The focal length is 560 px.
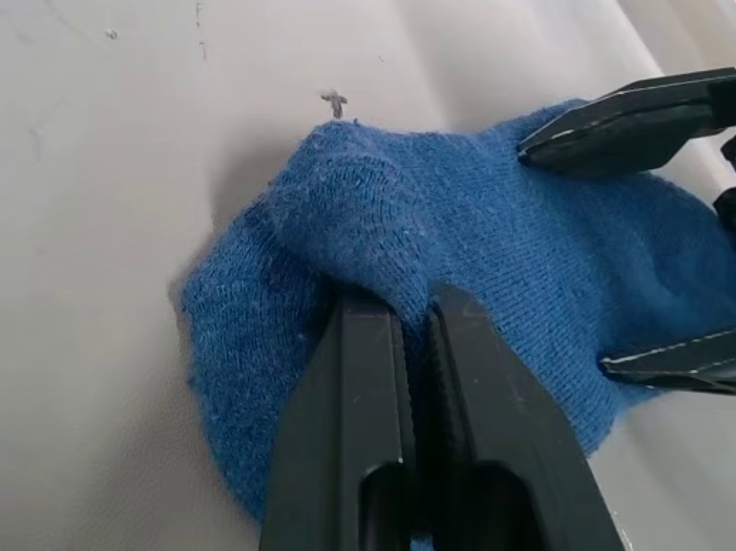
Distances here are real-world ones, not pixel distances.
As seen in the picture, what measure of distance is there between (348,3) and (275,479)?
14.4 cm

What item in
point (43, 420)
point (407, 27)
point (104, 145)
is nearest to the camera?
point (43, 420)

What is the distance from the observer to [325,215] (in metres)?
0.093

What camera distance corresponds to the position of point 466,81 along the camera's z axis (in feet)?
0.581

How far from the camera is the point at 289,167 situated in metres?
0.104

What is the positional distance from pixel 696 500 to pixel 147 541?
135mm

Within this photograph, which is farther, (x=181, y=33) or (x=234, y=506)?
(x=181, y=33)

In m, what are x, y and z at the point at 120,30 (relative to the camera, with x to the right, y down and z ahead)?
(-0.051, -0.050, 0.110)

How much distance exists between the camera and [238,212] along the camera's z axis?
0.346 feet

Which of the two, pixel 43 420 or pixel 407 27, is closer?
pixel 43 420

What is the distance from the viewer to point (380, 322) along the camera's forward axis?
0.079 metres

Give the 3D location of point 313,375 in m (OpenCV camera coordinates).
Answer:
(-0.007, 0.013, 0.072)

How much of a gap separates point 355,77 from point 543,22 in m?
0.132

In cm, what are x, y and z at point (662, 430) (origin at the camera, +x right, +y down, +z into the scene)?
(7.8, 4.1, 15.1)

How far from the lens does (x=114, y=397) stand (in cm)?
7.9

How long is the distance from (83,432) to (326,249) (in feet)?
0.145

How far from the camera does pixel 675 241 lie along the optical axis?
6.43 inches

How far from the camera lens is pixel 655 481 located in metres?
0.139

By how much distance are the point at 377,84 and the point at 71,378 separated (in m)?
0.108

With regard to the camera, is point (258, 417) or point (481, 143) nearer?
point (258, 417)

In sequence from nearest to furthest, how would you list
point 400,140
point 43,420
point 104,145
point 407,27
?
point 43,420 → point 104,145 → point 400,140 → point 407,27

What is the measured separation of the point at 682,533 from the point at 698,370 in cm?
4.2

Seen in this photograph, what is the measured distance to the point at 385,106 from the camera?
14.7 centimetres
